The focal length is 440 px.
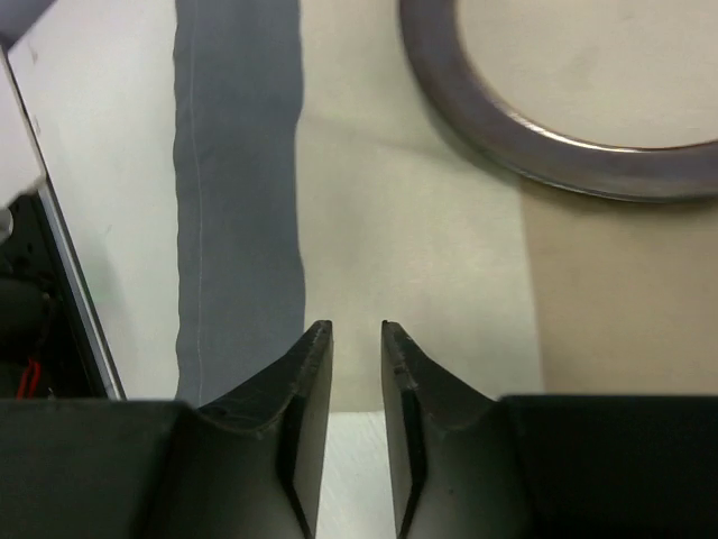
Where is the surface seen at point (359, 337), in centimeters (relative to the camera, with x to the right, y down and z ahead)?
(0.2, 3.5, 22.0)

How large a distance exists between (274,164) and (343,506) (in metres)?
0.19

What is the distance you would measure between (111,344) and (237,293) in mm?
106

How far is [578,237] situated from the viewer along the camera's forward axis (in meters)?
0.19

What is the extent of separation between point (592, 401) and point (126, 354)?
0.30 m

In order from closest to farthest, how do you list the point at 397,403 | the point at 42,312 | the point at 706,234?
the point at 397,403, the point at 706,234, the point at 42,312

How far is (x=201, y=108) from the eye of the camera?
283 millimetres

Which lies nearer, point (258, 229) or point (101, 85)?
point (258, 229)

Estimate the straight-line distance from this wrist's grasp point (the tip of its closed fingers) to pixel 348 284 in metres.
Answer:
0.08

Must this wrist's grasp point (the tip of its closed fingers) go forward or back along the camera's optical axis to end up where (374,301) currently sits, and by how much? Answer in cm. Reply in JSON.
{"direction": "forward", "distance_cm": 7.1}

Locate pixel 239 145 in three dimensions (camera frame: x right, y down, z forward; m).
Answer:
(-0.070, -0.074, 0.267)

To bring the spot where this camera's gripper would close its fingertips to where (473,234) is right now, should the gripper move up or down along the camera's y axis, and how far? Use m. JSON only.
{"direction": "up", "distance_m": 0.036}

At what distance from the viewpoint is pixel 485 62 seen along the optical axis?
20.9 cm

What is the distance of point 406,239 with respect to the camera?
0.714ft

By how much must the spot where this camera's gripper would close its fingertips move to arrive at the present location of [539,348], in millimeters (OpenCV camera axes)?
(78, 13, 37)

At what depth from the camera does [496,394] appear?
0.624 feet

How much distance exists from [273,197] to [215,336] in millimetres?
86

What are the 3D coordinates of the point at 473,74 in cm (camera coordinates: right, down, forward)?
(5.5, -9.0, 20.5)

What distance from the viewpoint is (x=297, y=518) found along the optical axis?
7.2 centimetres

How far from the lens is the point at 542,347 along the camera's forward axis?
18.6 cm

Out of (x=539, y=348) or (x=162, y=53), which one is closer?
(x=539, y=348)

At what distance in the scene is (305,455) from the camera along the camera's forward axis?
7.7 cm

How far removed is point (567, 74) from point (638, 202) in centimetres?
6.6

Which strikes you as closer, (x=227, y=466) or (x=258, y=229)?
(x=227, y=466)

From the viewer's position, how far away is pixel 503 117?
0.20 m

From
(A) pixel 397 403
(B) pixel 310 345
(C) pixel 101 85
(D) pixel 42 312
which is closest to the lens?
(A) pixel 397 403

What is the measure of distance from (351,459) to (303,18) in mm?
251
